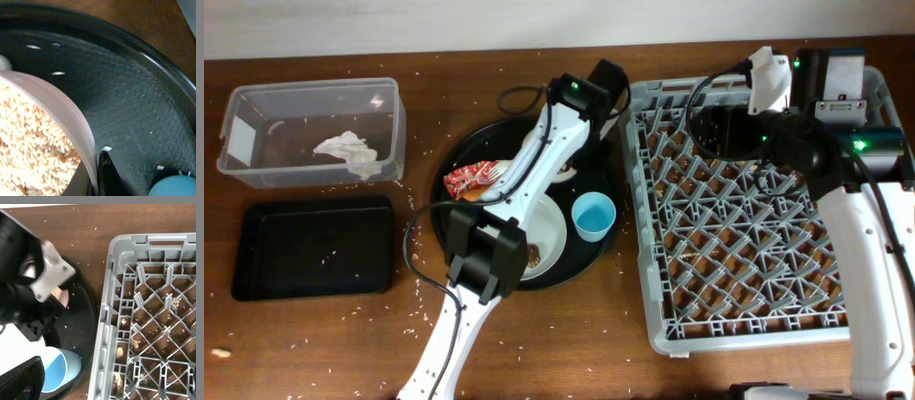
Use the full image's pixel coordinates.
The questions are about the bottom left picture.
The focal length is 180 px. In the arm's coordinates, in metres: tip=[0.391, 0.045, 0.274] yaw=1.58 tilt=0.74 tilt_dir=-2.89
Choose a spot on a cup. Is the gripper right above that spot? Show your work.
Cup: pixel (61, 367)
Where the gripper would land: (146, 357)
Error right in the picture ≈ -0.158 m
Error up in the picture ≈ -0.020 m
Picture right, in the arm's axes = (cos(yaw), sin(yaw)) = (cos(1.58), sin(1.58)) = (-0.009, 1.000)
Picture up, in the arm's axes = (-sin(yaw), cos(yaw)) = (-1.000, -0.009)
Move = error right * picture right + error up * picture up = -0.158 * (-0.009, 1.000) + (-0.020) * (-1.000, -0.009) = (0.021, -0.158) m
Target = tip + move = (0.391, 0.045) + (0.021, -0.158) = (0.412, -0.113) m
Distance to move = sqrt(0.021^2 + (-0.158)^2) = 0.159 m
Lined up (within 0.02 m)? 0.159 >= 0.02, so no
